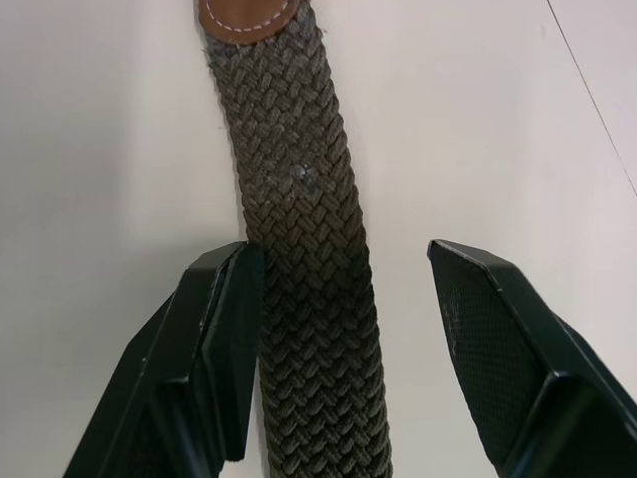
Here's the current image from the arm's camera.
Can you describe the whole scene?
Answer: A dark woven strap runs from the top of the view to the bottom across a pale, smooth surface, with a stitched brown leather piece at its top. Two black gripper fingers reach in from the bottom, one on either side of the strap. A thin dark line crosses the surface at the upper right.
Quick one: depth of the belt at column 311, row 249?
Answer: 10 cm.
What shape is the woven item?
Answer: It is a long, flat, nearly straight strip.
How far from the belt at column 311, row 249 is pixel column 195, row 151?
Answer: 4 cm.
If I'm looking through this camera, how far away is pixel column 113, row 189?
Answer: 10 cm.
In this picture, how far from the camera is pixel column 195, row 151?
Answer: 11 cm.
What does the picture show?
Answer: It shows a dark braided strap with a brown leather piece at one end, lying on a pale surface between two black gripper fingers.
